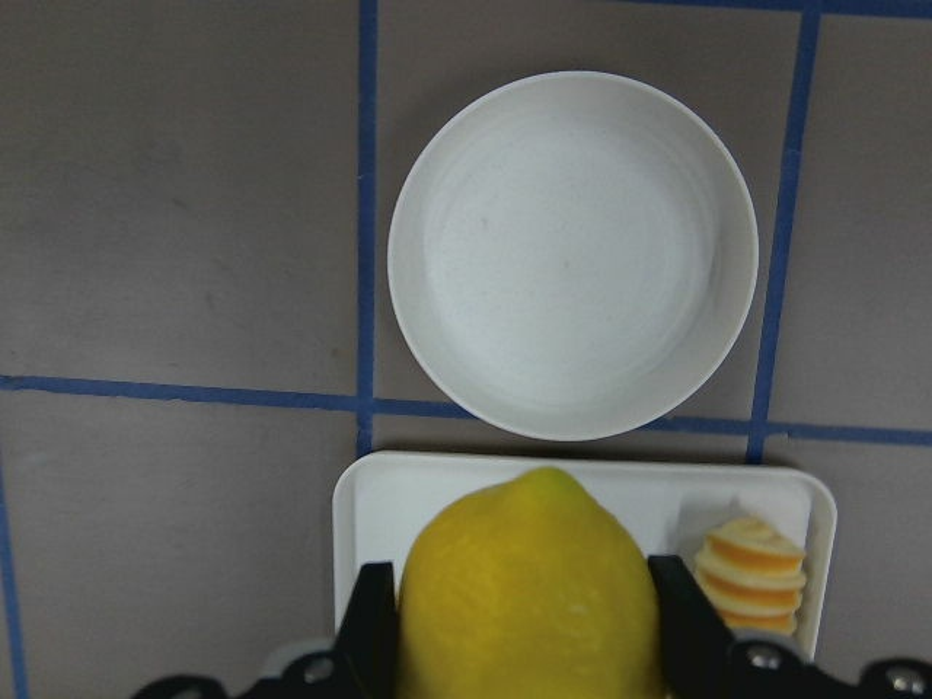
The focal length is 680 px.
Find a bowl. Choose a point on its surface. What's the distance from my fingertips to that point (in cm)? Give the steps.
Where the fingertips would meet: at (519, 595), depth ≈ 16.0 cm
Bowl: at (574, 232), depth ≈ 38.2 cm
Ahead = object depth − fingertip depth = 38.2 − 16.0 = 22.2 cm
Right of the fingertips ≈ 4.8 cm
Down from the fingertips ≈ -12.5 cm
Total distance = √(ahead² + right² + down²) = √(22.2² + 4.8² + (-12.5)²) = 25.9 cm
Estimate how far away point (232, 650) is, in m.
0.455
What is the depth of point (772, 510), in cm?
41.8
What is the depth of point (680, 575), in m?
0.144
